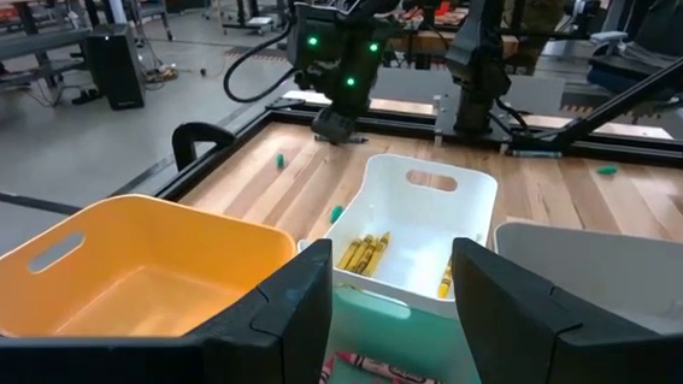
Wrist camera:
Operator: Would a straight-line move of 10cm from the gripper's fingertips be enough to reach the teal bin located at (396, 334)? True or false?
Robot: False.
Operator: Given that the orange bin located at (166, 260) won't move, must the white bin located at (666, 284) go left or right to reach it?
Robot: Left.
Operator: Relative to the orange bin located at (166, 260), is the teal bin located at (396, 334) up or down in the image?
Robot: Down.
